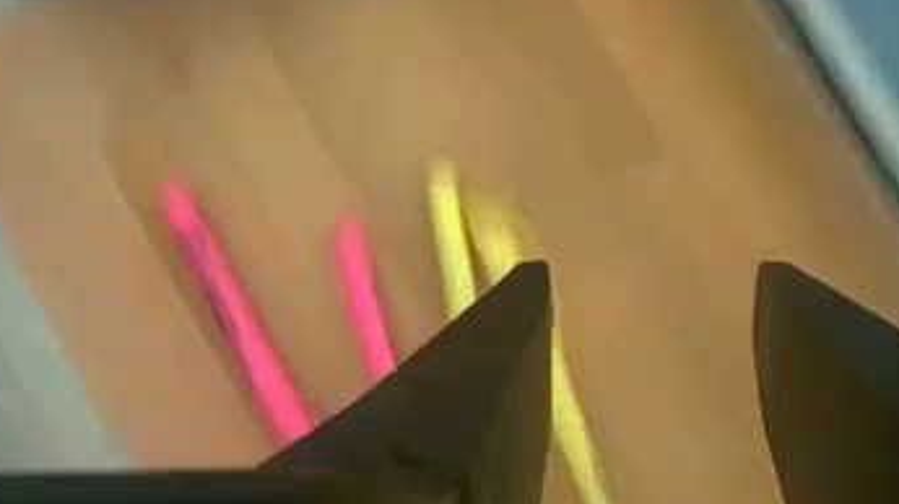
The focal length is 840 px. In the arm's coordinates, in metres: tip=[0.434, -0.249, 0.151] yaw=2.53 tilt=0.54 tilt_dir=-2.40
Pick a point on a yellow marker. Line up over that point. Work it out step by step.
Yellow marker: pixel (494, 227)
Where the gripper would land: (543, 299)
Offset right in the image ~ -0.016 m
Offset up in the image ~ 0.023 m
Image right, in the arm's axes = (cos(yaw), sin(yaw)) = (cos(2.53), sin(2.53)) = (-0.819, 0.574)
Image up, in the arm's axes = (-sin(yaw), cos(yaw)) = (-0.574, -0.819)
Move = offset right * image right + offset up * image up = -0.016 * (-0.819, 0.574) + 0.023 * (-0.574, -0.819) = (0.000, -0.028) m
New position = tip + move = (0.434, -0.249) + (0.000, -0.028) = (0.434, -0.277) m
Length of the move = sqrt(0.000**2 + (-0.028)**2) = 0.028 m
Already lined up (within 0.02 m)? 0.028 >= 0.02, so no
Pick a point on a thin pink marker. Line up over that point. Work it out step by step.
Thin pink marker: pixel (276, 396)
Where the gripper would land: (543, 299)
Offset right in the image ~ -0.078 m
Offset up in the image ~ -0.028 m
Image right, in the arm's axes = (cos(yaw), sin(yaw)) = (cos(2.53), sin(2.53)) = (-0.819, 0.574)
Image up, in the arm's axes = (-sin(yaw), cos(yaw)) = (-0.574, -0.819)
Move = offset right * image right + offset up * image up = -0.078 * (-0.819, 0.574) + (-0.028) * (-0.574, -0.819) = (0.080, -0.022) m
New position = tip + move = (0.434, -0.249) + (0.080, -0.022) = (0.514, -0.271) m
Length of the move = sqrt(0.080**2 + (-0.022)**2) = 0.083 m
Already lined up (within 0.02 m)? 0.083 >= 0.02, so no
